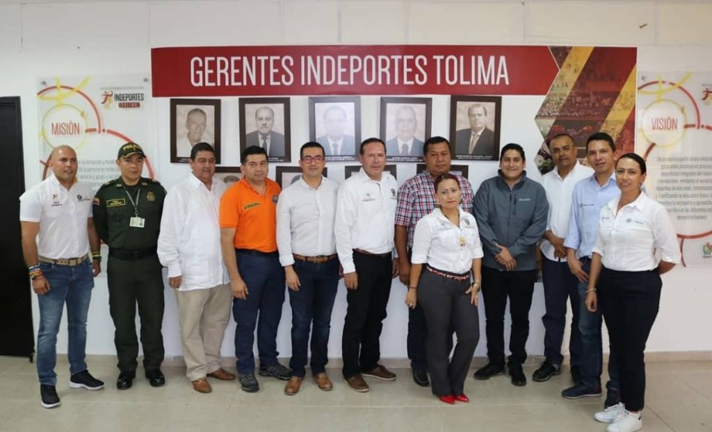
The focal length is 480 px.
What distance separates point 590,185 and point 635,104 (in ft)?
3.75

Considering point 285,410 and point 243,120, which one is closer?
point 285,410

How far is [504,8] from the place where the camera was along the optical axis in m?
3.83

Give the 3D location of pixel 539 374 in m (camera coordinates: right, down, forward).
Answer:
(1.39, 1.19, 3.65)

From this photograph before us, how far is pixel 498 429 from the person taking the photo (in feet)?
9.73

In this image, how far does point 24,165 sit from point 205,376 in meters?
2.30

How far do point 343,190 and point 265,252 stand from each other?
708 mm

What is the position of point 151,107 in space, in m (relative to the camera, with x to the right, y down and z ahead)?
(-1.65, -0.88, 3.90)

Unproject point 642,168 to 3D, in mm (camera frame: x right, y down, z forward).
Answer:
(1645, -273, 2775)

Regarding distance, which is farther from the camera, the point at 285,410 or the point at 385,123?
the point at 385,123

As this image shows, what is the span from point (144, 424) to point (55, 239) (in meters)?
1.37

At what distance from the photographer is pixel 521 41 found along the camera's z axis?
3855mm

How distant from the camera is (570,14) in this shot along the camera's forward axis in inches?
152

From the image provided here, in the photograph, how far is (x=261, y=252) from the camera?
342 centimetres

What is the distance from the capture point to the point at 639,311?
277 centimetres

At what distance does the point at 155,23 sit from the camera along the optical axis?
152 inches

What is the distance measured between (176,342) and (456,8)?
353 centimetres

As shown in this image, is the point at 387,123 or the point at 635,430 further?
the point at 387,123

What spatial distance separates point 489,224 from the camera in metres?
3.50

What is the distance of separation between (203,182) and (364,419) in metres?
1.98

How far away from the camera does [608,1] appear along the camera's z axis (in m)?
3.85
